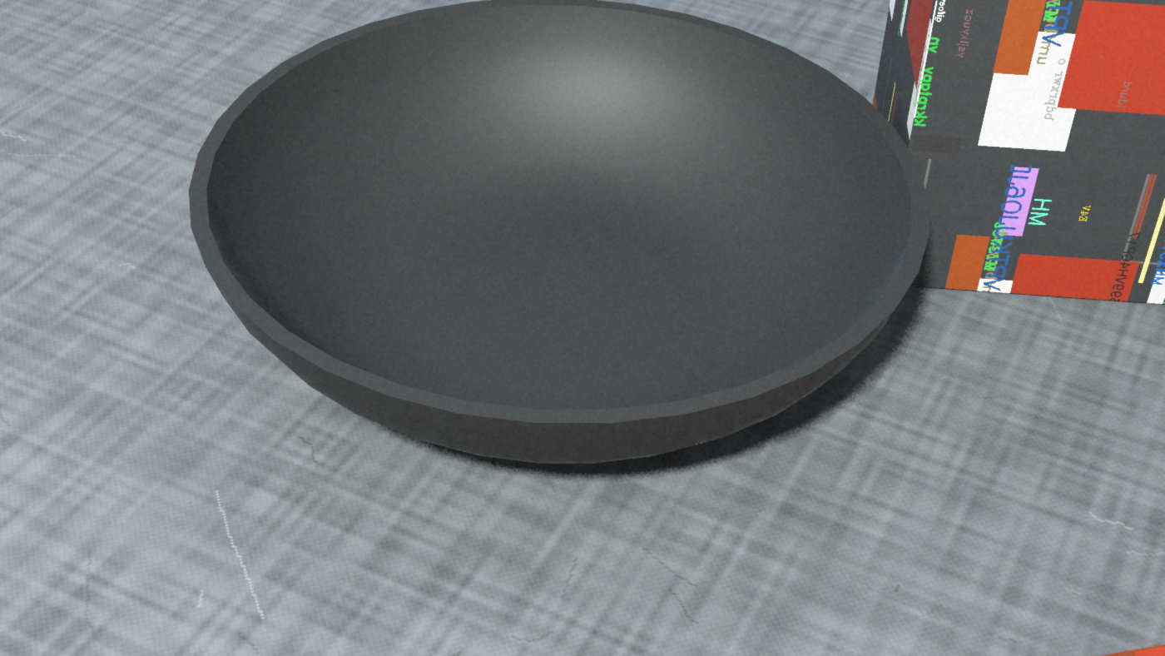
Distance from pixel [468, 160] to the bowl at [558, 226]?
[1] 1.9 inches [2] 1.0 inches [3] 0.5 inches [4] 0.3 inches
2

Estimate the distance that separates pixel [314, 91] and pixel [542, 215].
[1] 2.0 inches [2] 3.4 inches
1

Let me know the depth of pixel [1072, 171].
[1] 2.9 inches [2] 24.8 inches [3] 12.1 inches [4] 5.9 inches
3

What is the distance between the camera and the bowl at [558, 226]?
[1] 13.1 inches [2] 6.2 inches
1

In this picture, how far from the camera is pixel [468, 160]?
[1] 13.4 inches [2] 39.9 inches [3] 19.3 inches [4] 27.7 inches
1

Determine whether pixel [611, 51] is positioned at a distance of less than 21 inches from the camera.
[1] Yes [2] No
1

Between pixel [611, 51] and pixel [1072, 171], how far is it?
[1] 8.0 inches [2] 17.1 inches [3] 3.8 inches
3

